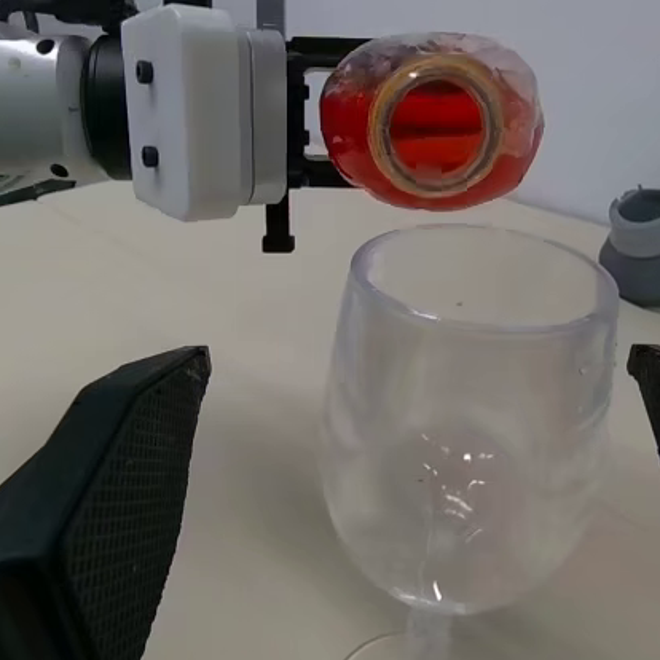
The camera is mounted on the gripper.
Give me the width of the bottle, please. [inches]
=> ~2.3 inches
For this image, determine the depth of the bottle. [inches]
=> ~6.0 inches
